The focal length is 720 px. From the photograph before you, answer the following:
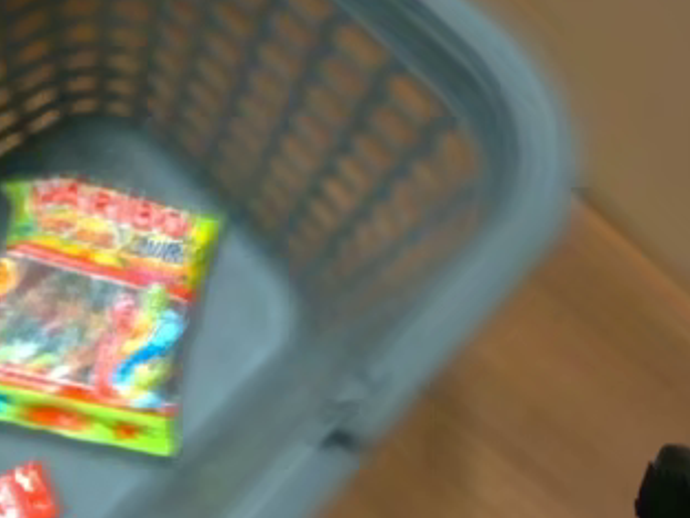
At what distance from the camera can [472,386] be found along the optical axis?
1.793 feet

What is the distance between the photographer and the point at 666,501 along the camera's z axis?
0.094 meters

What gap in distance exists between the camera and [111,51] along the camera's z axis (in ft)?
1.445

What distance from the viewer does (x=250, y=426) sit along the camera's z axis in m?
0.379

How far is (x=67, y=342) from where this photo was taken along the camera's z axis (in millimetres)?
414

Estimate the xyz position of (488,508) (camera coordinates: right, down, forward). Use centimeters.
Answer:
(9.9, 17.4, 51.5)

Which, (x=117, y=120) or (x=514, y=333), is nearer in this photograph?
(x=117, y=120)

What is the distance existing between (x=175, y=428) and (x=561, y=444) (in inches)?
11.39

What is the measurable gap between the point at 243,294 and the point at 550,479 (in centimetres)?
26.1

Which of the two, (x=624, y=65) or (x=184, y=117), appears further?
(x=624, y=65)

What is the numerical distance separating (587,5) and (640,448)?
337 millimetres

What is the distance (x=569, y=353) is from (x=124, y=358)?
13.69 inches

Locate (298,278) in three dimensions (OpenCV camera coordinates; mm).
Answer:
(-32, 13, 480)

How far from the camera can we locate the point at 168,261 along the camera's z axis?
45.2 cm

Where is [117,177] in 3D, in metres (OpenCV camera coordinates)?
(-0.160, -0.057, 0.489)

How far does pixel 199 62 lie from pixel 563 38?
1.003ft

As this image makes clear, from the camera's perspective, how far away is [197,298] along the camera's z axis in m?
0.475

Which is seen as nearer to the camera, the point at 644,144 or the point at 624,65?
the point at 624,65

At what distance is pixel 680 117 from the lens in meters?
0.553

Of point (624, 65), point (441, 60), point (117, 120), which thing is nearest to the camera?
point (441, 60)

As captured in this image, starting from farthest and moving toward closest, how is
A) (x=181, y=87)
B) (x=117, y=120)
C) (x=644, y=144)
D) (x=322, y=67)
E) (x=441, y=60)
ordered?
(x=644, y=144), (x=117, y=120), (x=181, y=87), (x=322, y=67), (x=441, y=60)

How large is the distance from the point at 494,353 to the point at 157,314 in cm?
26.4

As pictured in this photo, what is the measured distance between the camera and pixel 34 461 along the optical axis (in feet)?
1.330
